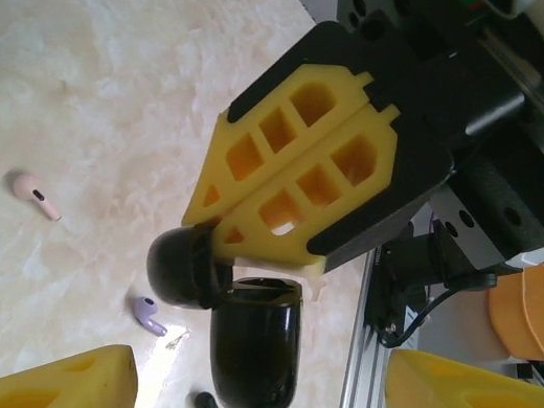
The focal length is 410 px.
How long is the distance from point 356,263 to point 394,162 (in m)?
0.41

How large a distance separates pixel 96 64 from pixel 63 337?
0.646 feet

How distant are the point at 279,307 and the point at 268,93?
0.06 meters

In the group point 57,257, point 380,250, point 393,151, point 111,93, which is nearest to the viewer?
point 393,151

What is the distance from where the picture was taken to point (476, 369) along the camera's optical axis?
7.8 centimetres

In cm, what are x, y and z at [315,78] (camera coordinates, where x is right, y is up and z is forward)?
(1.1, 3.2, 10.7)

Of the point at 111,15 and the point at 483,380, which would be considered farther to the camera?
the point at 111,15

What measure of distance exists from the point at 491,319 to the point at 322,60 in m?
0.80

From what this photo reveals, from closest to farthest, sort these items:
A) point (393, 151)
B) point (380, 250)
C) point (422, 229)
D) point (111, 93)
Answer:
point (393, 151) → point (111, 93) → point (380, 250) → point (422, 229)

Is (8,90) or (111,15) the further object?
(111,15)

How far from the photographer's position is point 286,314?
0.09 m

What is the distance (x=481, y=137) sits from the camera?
97 millimetres

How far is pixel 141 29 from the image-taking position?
34.9 centimetres

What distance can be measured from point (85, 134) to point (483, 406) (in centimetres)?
28.3

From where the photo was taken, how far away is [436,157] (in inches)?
3.69

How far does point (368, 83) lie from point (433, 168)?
1.05 inches

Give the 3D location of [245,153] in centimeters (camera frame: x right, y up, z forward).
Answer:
(-0.8, 1.5, 11.9)

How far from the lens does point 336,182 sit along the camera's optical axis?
10.2 centimetres

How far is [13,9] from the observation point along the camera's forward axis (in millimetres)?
271

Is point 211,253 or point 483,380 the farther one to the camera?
point 211,253

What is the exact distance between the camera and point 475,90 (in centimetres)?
9.4

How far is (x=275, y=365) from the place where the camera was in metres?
0.09

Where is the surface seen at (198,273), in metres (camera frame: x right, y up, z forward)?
(-0.018, -0.017, 0.100)
